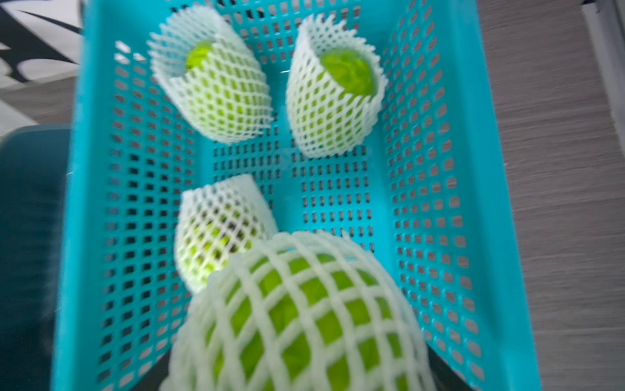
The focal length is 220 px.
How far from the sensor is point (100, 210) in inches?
6.13

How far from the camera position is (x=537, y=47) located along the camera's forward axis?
21.2 cm

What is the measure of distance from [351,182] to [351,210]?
0.026 meters

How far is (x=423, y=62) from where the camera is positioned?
0.146 m

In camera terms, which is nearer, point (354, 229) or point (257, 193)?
point (257, 193)

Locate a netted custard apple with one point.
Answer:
(297, 314)

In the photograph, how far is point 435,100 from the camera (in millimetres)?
137

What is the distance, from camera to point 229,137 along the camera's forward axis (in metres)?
0.219

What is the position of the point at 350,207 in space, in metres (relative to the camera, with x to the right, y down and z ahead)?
(0.049, 0.009, 0.218)

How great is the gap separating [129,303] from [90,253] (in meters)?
0.048

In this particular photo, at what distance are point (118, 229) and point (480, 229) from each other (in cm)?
23.5

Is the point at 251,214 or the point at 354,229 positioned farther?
the point at 354,229

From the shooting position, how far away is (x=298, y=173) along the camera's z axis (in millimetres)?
231

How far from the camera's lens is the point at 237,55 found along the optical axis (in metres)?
0.178

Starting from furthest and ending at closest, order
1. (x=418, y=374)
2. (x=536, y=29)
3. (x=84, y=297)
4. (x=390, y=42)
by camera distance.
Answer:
(x=536, y=29) > (x=390, y=42) > (x=84, y=297) > (x=418, y=374)

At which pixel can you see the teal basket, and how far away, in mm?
(487, 141), 109 mm

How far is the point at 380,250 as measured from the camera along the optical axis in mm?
207

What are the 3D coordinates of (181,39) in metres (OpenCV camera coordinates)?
(-0.098, -0.121, 0.180)

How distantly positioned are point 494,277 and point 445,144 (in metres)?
0.071
